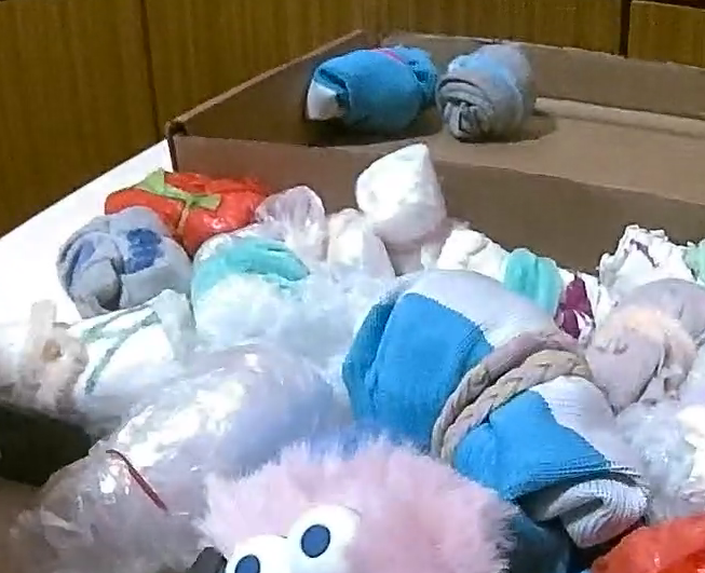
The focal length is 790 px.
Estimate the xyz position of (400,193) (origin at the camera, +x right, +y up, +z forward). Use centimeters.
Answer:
(1.5, 3.0, 26.2)

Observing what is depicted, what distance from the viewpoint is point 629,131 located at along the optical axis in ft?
1.340

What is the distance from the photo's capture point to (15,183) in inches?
25.99

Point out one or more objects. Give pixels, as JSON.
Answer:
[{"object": "pink fuzzy toy", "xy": [353, 572]}]

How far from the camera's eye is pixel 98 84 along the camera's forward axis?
580 mm

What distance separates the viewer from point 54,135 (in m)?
0.619

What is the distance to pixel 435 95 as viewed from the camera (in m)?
0.419

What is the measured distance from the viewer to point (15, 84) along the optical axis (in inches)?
24.10

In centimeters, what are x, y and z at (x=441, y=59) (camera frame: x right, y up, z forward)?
(5.1, 13.2, 45.4)

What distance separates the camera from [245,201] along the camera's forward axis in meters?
0.298

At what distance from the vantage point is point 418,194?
262 millimetres
